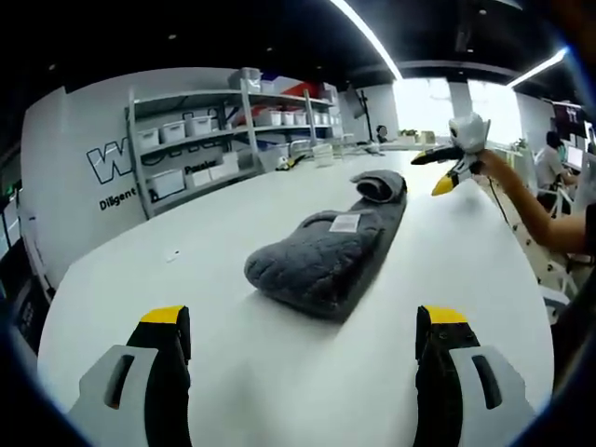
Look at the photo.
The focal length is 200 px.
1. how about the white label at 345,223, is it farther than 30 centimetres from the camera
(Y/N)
N.
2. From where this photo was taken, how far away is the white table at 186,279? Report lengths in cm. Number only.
25.7
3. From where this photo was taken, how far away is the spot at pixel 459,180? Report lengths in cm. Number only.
28.4
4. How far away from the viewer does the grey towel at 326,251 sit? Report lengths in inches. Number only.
7.1
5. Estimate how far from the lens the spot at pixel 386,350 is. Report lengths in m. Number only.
0.120
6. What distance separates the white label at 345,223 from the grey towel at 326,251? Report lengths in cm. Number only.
6.0
